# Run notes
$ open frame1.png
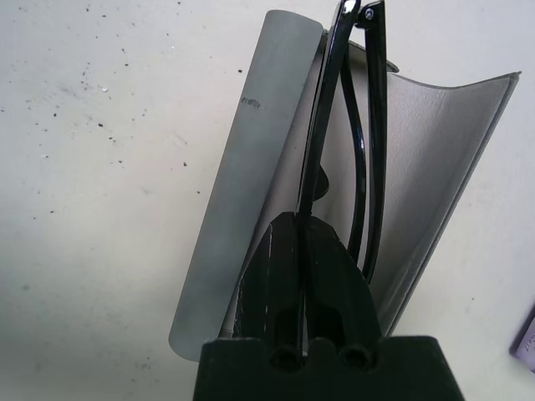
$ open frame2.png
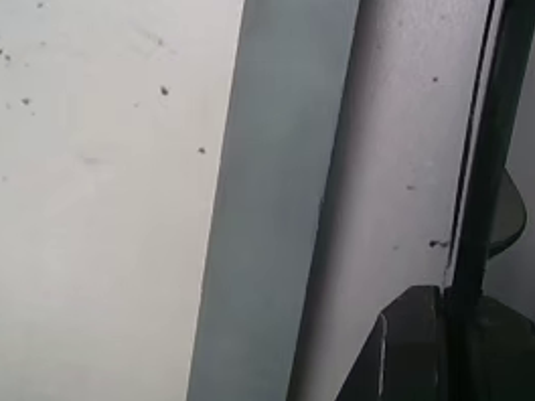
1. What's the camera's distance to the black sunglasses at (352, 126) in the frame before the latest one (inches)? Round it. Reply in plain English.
From where the picture was taken, the black sunglasses at (352, 126) in the frame before the latest one is about 6 inches away.
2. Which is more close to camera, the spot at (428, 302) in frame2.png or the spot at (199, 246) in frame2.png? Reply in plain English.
Out of the spot at (428, 302) in frame2.png and the spot at (199, 246) in frame2.png, closest to the camera is the spot at (428, 302) in frame2.png.
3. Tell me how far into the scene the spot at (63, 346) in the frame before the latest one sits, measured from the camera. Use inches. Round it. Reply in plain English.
The range from the camera to the spot at (63, 346) in the frame before the latest one is 7 inches.
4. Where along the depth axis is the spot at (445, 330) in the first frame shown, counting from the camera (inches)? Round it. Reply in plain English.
Relative to the camera, the spot at (445, 330) in the first frame shown sits at a depth of 7 inches.
